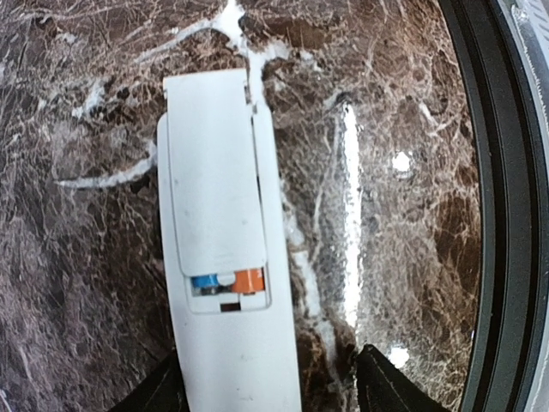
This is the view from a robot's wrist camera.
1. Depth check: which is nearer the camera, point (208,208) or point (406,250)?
Point (208,208), I think.
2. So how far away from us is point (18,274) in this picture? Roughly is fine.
Maybe 10 cm.
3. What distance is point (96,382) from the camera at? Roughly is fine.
Its depth is about 9 cm.
